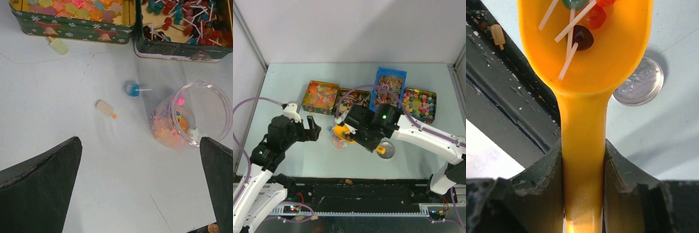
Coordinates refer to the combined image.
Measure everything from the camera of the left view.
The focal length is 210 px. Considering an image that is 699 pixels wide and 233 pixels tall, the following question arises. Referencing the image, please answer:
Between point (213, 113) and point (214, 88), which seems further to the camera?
point (213, 113)

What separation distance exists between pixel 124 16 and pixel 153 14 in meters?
0.06

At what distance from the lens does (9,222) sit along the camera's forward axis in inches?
2.95

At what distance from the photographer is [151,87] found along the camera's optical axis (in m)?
0.35

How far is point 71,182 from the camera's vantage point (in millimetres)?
135

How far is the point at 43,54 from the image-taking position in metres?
0.33

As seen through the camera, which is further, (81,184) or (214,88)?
(81,184)

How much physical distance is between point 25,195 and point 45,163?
18 millimetres

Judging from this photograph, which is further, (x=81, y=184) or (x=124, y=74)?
(x=124, y=74)

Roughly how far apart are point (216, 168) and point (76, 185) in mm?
236

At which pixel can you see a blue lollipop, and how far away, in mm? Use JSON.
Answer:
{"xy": [132, 89], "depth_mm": 339}

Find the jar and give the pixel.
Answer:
(206, 104)

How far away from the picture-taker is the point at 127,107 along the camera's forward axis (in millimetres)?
338

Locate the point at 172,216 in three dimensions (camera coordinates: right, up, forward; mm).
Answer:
(88, -156, 316)

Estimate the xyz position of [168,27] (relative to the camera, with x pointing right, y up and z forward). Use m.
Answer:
(0.094, 0.159, 0.366)

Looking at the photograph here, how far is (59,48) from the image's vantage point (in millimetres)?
337

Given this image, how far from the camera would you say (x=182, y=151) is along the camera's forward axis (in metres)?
0.34

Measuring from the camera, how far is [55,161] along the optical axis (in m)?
0.11

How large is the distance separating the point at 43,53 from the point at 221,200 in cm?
31.8
